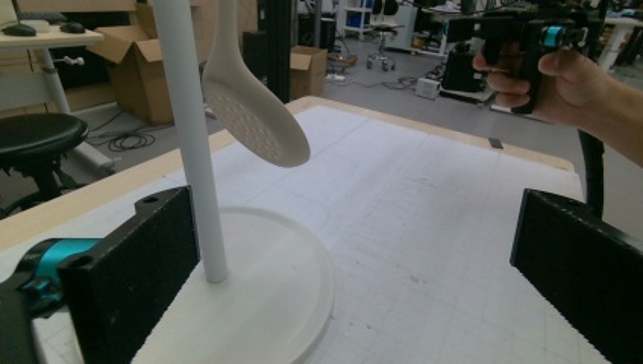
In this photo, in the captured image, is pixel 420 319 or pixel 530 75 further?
pixel 530 75

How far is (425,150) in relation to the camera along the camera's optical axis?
0.570 meters

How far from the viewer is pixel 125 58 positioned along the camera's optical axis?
6.569ft

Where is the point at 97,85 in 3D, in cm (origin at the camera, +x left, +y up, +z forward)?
(159.3, 68.5, 232.3)

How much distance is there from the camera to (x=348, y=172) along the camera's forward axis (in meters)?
0.487

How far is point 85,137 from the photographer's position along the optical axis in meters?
1.045

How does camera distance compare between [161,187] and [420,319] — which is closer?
[420,319]

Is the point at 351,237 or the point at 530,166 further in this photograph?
the point at 530,166

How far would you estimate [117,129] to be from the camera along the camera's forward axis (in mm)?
2060

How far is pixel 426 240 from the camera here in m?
0.367

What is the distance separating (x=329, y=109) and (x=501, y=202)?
1.308 feet

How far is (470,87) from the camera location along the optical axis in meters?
3.105

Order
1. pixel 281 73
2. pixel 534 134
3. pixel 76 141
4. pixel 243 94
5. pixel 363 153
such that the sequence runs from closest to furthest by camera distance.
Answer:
pixel 243 94 → pixel 363 153 → pixel 76 141 → pixel 281 73 → pixel 534 134

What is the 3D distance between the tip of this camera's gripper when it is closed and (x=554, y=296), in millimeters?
62

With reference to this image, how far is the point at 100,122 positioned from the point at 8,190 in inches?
32.27

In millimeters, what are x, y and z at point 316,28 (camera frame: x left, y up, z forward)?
(58, 1635, 3488)

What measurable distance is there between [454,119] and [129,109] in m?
2.425

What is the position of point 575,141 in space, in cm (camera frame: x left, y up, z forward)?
(-187.5, 29.6, 241.1)

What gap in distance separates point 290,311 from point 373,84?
3.303 metres

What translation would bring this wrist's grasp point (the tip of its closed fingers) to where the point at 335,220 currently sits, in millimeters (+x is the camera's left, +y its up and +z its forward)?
(-7, -38, 272)

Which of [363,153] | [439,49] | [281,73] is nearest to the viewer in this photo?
[363,153]

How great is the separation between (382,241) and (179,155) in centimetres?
33.8

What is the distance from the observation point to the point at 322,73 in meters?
2.871

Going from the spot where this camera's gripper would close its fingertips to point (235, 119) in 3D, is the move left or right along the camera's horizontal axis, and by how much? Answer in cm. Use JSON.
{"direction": "left", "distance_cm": 7.4}

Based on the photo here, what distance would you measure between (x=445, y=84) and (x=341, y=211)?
314.3 cm

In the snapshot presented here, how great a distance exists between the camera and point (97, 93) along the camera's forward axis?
2336mm

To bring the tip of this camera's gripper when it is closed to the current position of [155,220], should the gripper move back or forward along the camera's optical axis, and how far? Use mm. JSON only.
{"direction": "back", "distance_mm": 37}
